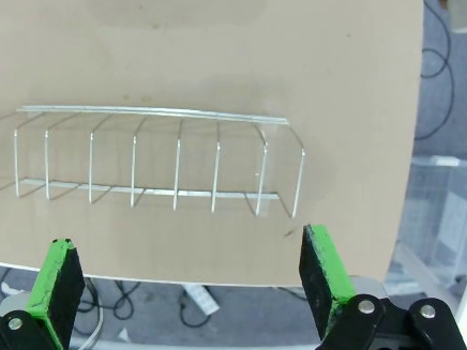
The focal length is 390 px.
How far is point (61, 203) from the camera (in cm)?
44.2
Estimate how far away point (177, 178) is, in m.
0.427
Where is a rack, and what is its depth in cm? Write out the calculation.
Location: (179, 154)
Endpoints: (139, 203), (145, 107)
Size in pixels = sqrt((145 - 139)**2 + (203 - 107)**2) = 96 px
Actual size ~ 10.8 cm
Depth = focal length * actual size / size in pixels = 390 * 10.8 / 96 = 43.9 cm
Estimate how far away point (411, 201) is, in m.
1.277
